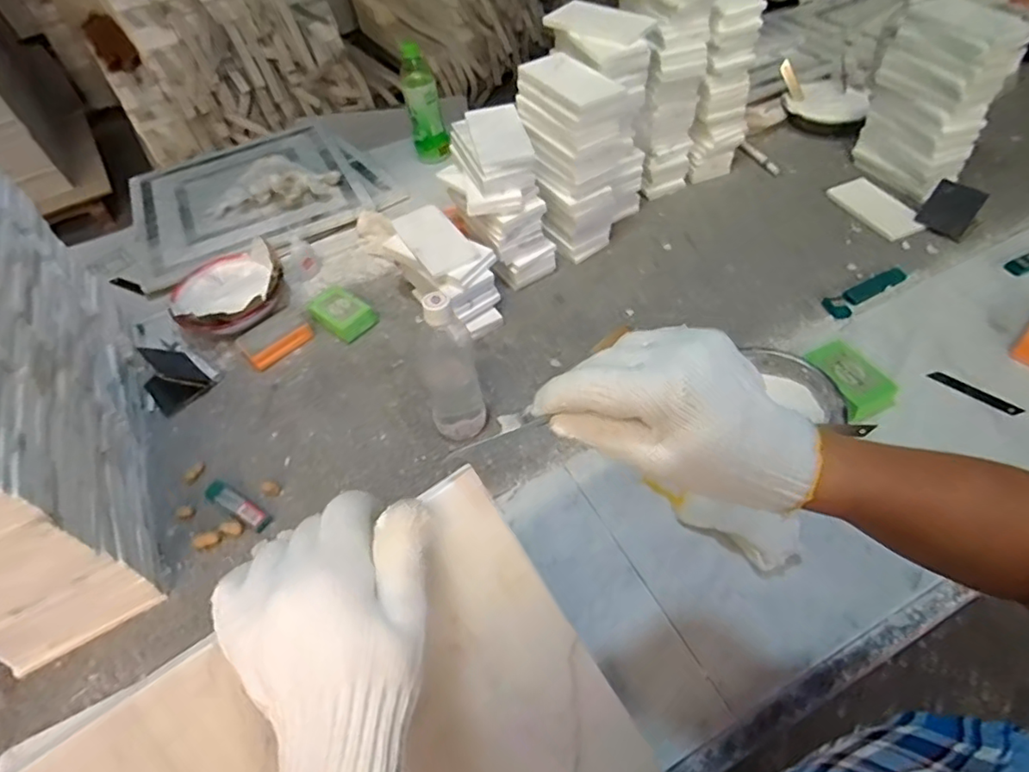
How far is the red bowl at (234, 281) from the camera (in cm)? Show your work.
Opposite edges: (174, 320), (282, 265)
True span ≈ 18.7 cm
Span in pixels = √((282 - 174)² + (320 - 265)²) = 121 px
Focal length ≈ 590 px
Depth = focal length × true span / span in pixels = 590 × 18.7 / 121 = 91.2 cm
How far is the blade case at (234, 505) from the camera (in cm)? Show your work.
Opposite edges: (208, 485), (267, 526)
True span ≈ 8.4 cm
Span in pixels = √((267 - 208)² + (526 - 485)²) = 72 px
Depth = focal length × true span / span in pixels = 590 × 8.4 / 72 = 68.8 cm
